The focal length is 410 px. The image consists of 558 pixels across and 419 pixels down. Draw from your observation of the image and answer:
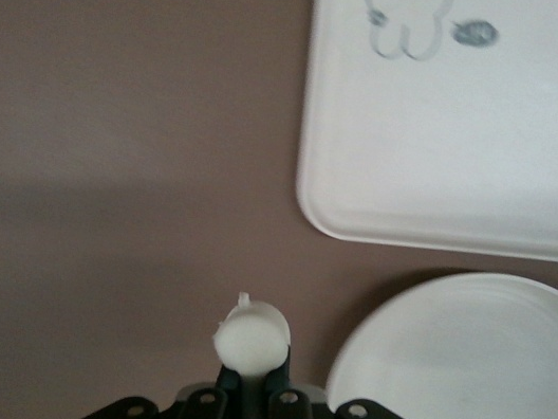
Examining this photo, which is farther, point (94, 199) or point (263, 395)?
point (94, 199)

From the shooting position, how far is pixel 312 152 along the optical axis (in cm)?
27.0

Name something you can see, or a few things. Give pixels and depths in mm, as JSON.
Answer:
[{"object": "small pale bun", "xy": [250, 334], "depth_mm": 129}, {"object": "plate", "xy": [470, 376], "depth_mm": 277}]

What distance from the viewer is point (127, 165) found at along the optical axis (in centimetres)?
28.5

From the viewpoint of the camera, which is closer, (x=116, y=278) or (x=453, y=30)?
(x=453, y=30)

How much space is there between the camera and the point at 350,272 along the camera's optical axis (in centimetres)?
28.1

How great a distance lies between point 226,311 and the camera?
289mm

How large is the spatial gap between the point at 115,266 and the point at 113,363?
0.074 metres

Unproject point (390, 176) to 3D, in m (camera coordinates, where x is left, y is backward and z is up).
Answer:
(-0.073, -0.268, 0.022)

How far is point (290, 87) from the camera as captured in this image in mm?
272

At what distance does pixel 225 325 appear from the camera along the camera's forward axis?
131mm

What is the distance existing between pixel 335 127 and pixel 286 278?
0.107 metres

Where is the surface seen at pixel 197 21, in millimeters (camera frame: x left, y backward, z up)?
(54, -273, 123)

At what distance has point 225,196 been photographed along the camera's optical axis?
11.09 inches

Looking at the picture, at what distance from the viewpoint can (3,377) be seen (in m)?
0.306

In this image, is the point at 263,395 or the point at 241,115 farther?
the point at 241,115

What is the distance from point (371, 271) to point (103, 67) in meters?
0.229

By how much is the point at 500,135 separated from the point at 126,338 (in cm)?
29.3
